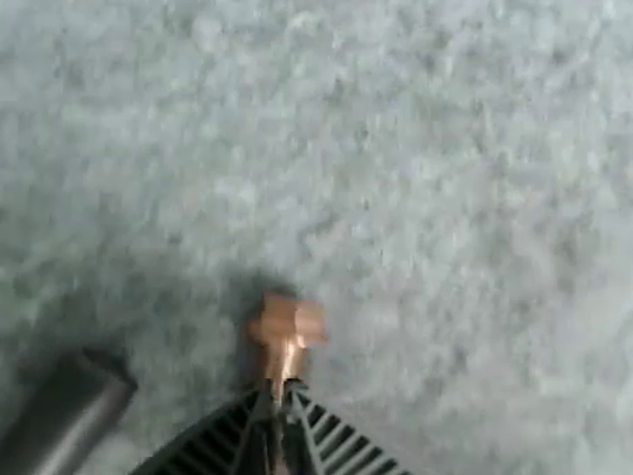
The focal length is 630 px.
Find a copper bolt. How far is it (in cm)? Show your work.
Pixel: (289, 325)
Opposite edges: (252, 321), (302, 357)
Size in the image = sqrt((302 - 252)^2 + (357 - 321)^2) = 62 px
Physical size ≈ 1.4 cm
Distance from the camera = focal length * physical size / size in the image = 630 * 1.4 / 62 = 14.2 cm
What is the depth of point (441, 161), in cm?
15.0
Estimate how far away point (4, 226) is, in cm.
13.5
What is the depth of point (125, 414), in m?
0.142
